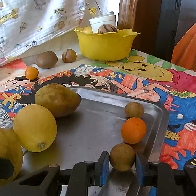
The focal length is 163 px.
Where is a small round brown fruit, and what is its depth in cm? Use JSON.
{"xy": [122, 157], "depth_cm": 13.6}
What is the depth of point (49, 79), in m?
0.351
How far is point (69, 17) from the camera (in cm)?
43.4
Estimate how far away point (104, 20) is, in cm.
41.2
